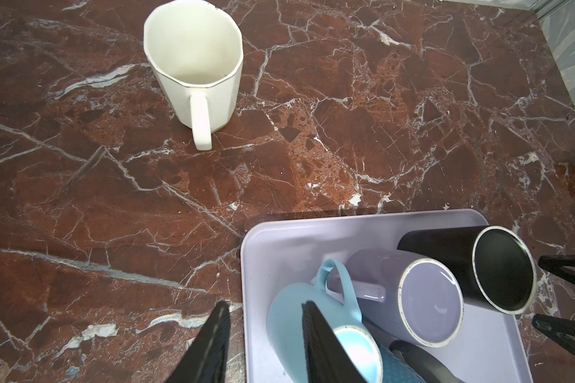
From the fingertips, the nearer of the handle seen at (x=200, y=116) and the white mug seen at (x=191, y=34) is the handle.
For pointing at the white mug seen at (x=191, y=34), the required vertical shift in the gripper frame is up.
